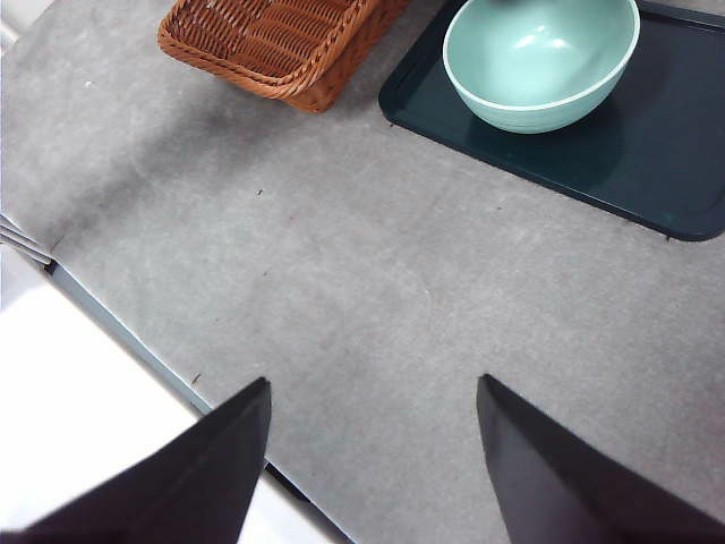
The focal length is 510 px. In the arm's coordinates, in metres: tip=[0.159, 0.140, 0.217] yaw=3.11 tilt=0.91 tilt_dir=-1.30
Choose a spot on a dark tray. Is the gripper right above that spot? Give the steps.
Dark tray: pixel (642, 158)
Spot straight below the gripper: (494, 479)
Gap right in the image: about 0.115 m
Gap up in the image: about 0.190 m
Image right, in the arm's axes = (cos(yaw), sin(yaw)) = (cos(3.11), sin(3.11)) = (-1.000, 0.032)
Image up, in the arm's axes = (-sin(yaw), cos(yaw)) = (-0.032, -1.000)
Move = gap right * image right + gap up * image up = 0.115 * (-1.000, 0.032) + 0.190 * (-0.032, -1.000) = (-0.121, -0.186) m
Goal = tip + move = (0.159, 0.140) + (-0.121, -0.186) = (0.038, -0.046) m
Length of the move = sqrt((-0.121)^2 + (-0.186)^2) = 0.222 m
Lined up (within 0.02 m)? 0.222 >= 0.02, so no
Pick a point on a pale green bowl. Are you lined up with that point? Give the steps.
Pale green bowl: pixel (532, 65)
Spot straight below the gripper: (494, 479)
Gap right in the image: about 0.060 m
Gap up in the image: about 0.286 m
Image right, in the arm's axes = (cos(yaw), sin(yaw)) = (cos(3.11), sin(3.11)) = (-1.000, 0.032)
Image up, in the arm's axes = (-sin(yaw), cos(yaw)) = (-0.032, -1.000)
Move = gap right * image right + gap up * image up = 0.060 * (-1.000, 0.032) + 0.286 * (-0.032, -1.000) = (-0.069, -0.284) m
Goal = tip + move = (0.159, 0.140) + (-0.069, -0.284) = (0.090, -0.144) m
Length of the move = sqrt((-0.069)^2 + (-0.284)^2) = 0.292 m
Lined up (within 0.02 m)? 0.292 >= 0.02, so no
